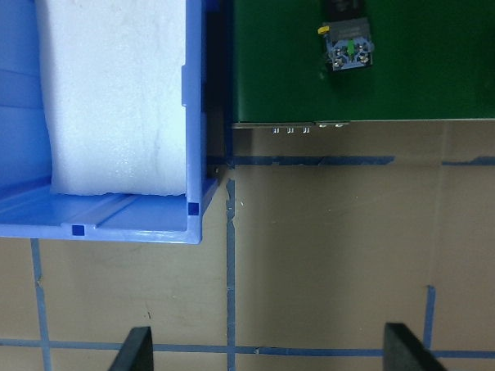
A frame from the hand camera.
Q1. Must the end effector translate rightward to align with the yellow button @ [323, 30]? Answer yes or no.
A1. Yes.

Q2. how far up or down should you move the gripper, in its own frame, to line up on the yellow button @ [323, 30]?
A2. Up: 0.181 meters.

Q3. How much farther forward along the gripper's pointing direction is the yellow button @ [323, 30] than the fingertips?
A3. ~0.188 meters.

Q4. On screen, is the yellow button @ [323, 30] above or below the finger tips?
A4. Above.

